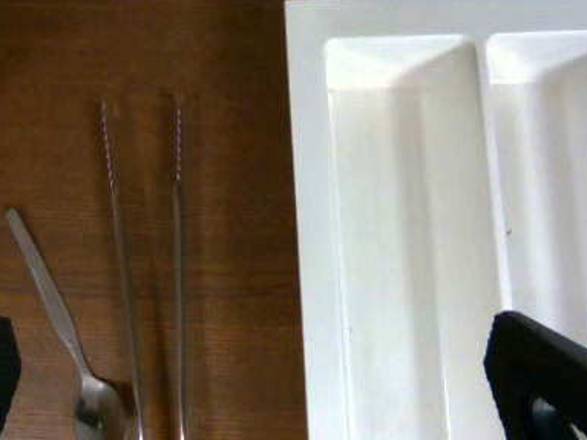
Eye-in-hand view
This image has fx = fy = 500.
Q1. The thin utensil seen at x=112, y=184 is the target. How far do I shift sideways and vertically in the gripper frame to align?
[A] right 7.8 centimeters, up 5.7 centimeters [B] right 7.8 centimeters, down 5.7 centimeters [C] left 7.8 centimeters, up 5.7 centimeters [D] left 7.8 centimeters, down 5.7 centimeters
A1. [D] left 7.8 centimeters, down 5.7 centimeters

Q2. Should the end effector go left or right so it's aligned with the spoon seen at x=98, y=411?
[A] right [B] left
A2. [B] left

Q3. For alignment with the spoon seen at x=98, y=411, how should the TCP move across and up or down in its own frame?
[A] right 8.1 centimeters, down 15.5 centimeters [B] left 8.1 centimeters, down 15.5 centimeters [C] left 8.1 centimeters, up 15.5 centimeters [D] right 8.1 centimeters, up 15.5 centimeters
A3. [B] left 8.1 centimeters, down 15.5 centimeters

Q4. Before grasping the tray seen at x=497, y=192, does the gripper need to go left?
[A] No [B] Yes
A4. [A] No

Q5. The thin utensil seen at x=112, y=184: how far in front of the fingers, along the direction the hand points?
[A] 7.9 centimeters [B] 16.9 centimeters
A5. [B] 16.9 centimeters

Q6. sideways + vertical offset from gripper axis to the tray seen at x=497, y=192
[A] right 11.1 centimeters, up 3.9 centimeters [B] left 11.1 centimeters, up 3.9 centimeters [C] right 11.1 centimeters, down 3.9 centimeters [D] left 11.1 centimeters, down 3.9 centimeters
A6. [C] right 11.1 centimeters, down 3.9 centimeters

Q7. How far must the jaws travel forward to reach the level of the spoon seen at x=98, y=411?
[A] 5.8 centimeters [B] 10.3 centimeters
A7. [B] 10.3 centimeters

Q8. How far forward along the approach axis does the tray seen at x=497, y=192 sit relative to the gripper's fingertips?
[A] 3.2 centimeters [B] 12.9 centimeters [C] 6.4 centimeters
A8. [B] 12.9 centimeters

